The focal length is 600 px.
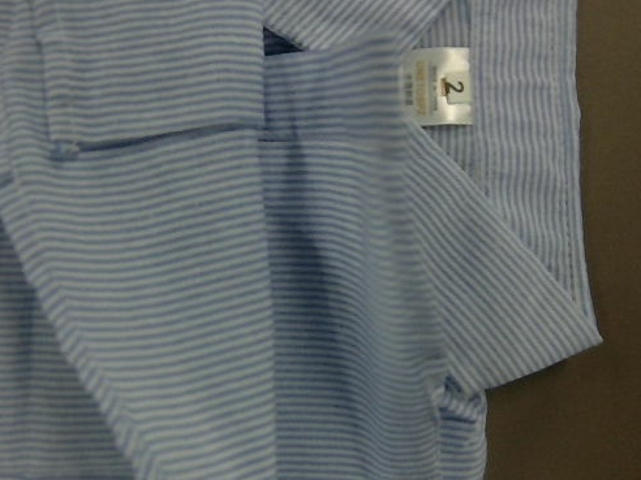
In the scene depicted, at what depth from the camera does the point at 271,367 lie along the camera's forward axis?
0.524 feet

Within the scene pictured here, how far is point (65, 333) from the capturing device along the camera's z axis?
0.152 metres

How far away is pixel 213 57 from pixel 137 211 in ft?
0.157

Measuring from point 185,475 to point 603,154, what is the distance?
0.164 metres

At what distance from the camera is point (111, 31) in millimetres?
168

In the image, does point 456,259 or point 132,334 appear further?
point 456,259

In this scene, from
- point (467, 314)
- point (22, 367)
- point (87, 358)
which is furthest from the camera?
point (467, 314)

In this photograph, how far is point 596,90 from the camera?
20.3cm

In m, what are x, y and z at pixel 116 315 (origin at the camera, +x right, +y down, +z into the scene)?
(-0.053, 0.019, 0.155)

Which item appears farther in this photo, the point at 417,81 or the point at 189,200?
the point at 417,81

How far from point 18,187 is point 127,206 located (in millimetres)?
29

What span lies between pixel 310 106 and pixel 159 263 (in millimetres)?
65

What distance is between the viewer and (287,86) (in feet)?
0.602

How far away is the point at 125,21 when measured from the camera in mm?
169

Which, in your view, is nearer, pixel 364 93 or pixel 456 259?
pixel 364 93

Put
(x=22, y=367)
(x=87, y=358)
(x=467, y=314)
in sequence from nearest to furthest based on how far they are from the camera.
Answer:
(x=87, y=358), (x=22, y=367), (x=467, y=314)

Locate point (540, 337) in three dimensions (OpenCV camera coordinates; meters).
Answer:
(0.070, 0.031, 0.194)

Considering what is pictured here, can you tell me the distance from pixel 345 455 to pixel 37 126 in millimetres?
133

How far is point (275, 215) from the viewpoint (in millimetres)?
187

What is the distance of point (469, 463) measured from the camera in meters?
0.195

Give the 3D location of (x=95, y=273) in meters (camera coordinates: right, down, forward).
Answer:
(-0.059, 0.009, 0.157)

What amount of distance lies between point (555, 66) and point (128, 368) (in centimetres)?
16.2

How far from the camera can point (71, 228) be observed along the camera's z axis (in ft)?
0.520
